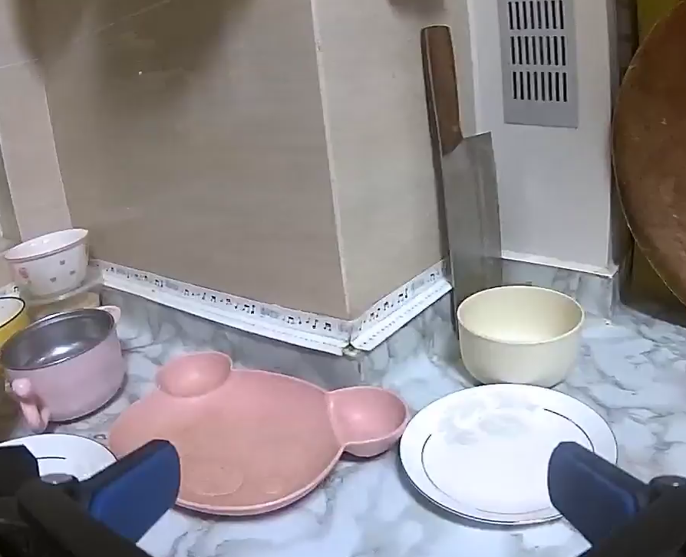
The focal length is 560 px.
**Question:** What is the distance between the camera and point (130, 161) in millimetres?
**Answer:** Roughly 587 mm from the viewpoint.

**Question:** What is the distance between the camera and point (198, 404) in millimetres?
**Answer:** Roughly 484 mm from the viewpoint.

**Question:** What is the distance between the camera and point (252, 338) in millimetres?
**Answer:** Roughly 526 mm from the viewpoint.

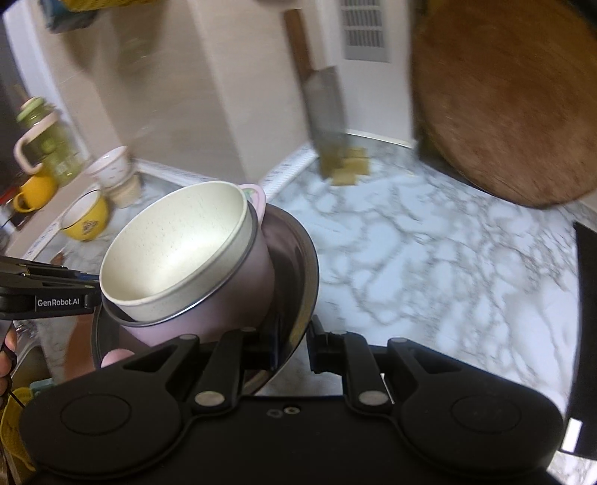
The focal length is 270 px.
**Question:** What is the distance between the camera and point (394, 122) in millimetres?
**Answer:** Roughly 425 mm from the viewpoint.

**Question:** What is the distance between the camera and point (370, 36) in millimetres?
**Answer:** Roughly 325 mm from the viewpoint.

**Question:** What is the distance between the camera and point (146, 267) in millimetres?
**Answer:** Roughly 175 mm from the viewpoint.

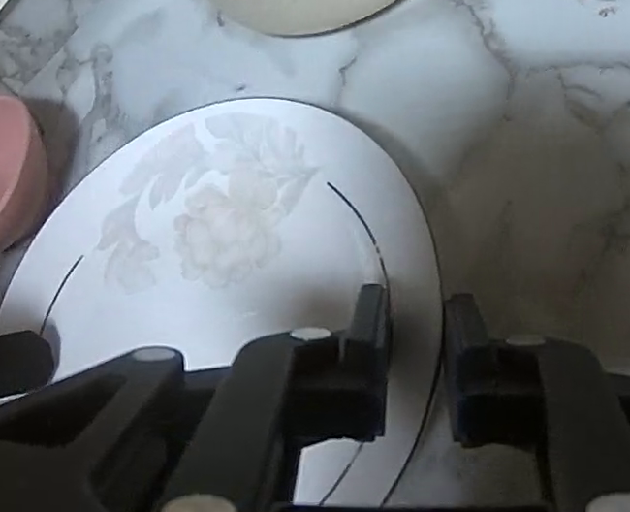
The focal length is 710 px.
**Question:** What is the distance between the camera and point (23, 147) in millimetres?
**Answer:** Roughly 243 mm from the viewpoint.

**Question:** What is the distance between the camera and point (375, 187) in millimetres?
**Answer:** Roughly 181 mm from the viewpoint.

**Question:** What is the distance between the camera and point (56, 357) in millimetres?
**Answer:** Roughly 213 mm from the viewpoint.

